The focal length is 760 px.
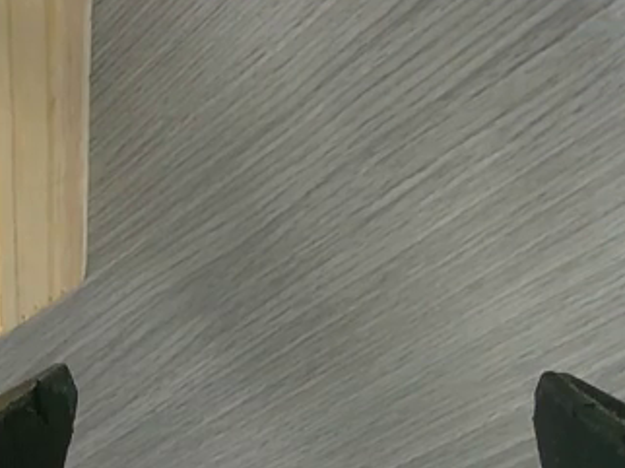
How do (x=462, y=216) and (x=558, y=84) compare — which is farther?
(x=462, y=216)

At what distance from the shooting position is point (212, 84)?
25.4 cm

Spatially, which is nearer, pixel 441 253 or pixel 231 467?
pixel 441 253

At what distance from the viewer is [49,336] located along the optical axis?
12.47 inches

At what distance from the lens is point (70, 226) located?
0.279 meters

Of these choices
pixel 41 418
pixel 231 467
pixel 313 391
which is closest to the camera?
pixel 41 418

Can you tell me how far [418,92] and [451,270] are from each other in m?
0.058

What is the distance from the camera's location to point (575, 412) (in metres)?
0.125

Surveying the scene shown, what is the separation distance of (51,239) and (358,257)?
10.8 centimetres

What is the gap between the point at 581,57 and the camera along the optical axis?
21.4cm

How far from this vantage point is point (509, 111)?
0.225 metres

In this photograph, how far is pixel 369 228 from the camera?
25.2 centimetres

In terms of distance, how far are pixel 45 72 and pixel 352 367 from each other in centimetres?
14.2

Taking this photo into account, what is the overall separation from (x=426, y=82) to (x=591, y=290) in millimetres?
82

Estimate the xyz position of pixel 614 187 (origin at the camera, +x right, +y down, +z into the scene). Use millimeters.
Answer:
(88, -14, 222)

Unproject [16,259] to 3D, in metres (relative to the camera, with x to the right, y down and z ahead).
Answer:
(-0.098, 0.009, 0.254)

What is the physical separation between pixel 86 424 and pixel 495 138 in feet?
0.697

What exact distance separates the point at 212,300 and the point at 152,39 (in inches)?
3.67

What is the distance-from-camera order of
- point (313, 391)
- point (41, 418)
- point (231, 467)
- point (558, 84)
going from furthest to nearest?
point (231, 467), point (313, 391), point (558, 84), point (41, 418)

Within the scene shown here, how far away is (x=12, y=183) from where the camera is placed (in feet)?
0.799

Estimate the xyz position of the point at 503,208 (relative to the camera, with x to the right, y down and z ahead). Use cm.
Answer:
(5.9, -0.8, 23.5)

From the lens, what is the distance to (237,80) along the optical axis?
0.823 feet
